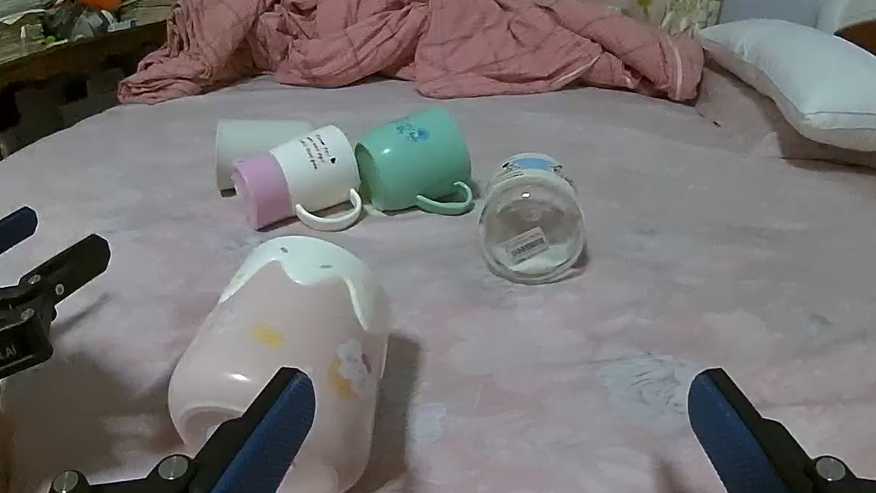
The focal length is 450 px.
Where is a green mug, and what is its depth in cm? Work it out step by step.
Location: (414, 160)
Endpoints: (360, 178), (469, 156)
Apparent size = sqrt((469 - 360)**2 + (178 - 156)**2) = 111 px
Actual size ~ 10.7 cm
Distance = focal length * actual size / apparent size = 450 * 10.7 / 111 = 43.4 cm
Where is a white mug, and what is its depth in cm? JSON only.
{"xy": [304, 176], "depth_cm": 37.9}
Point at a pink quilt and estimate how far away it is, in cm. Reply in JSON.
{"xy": [463, 40], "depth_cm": 101.7}
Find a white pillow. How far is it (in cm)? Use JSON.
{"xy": [835, 93], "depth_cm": 59.3}
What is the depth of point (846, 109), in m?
0.587
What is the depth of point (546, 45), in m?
1.021
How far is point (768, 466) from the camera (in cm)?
6.7
